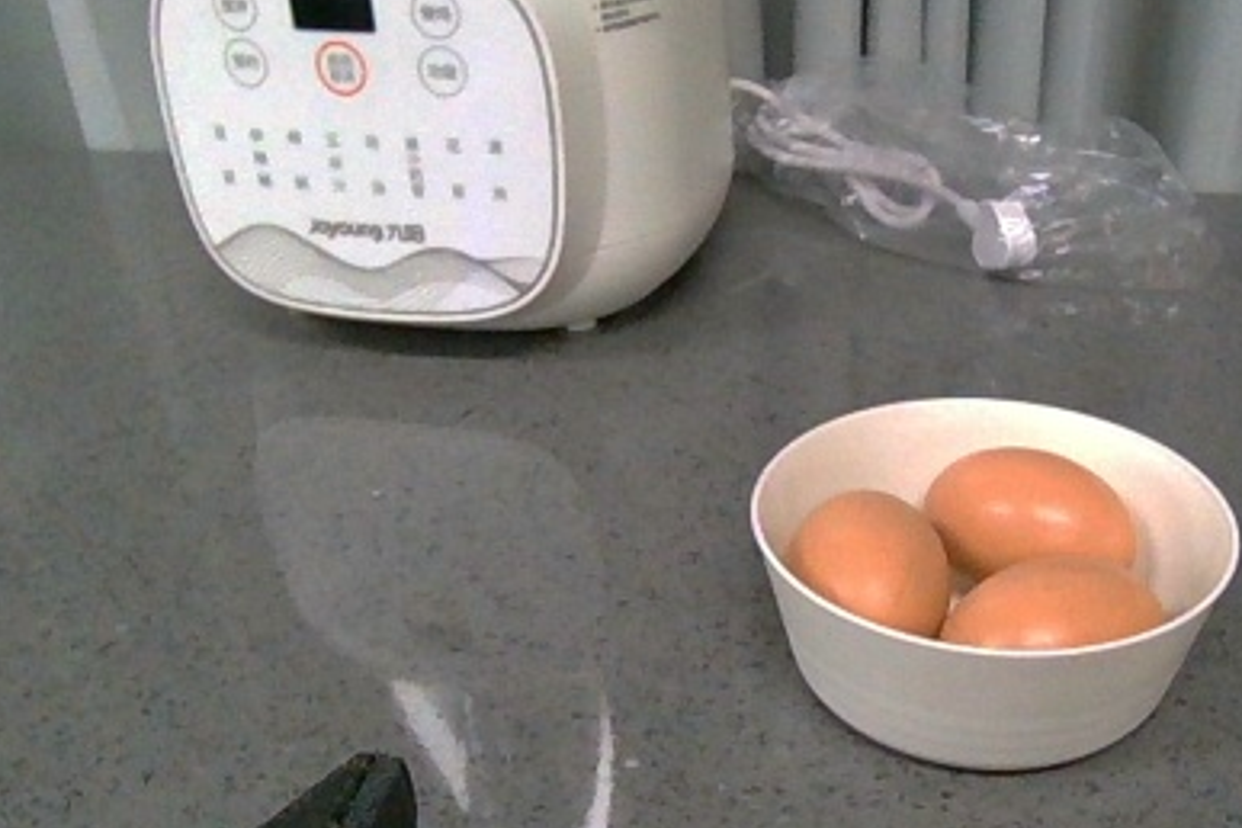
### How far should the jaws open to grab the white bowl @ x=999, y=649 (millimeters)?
105 millimeters

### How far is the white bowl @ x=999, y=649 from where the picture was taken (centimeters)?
26.7 centimeters

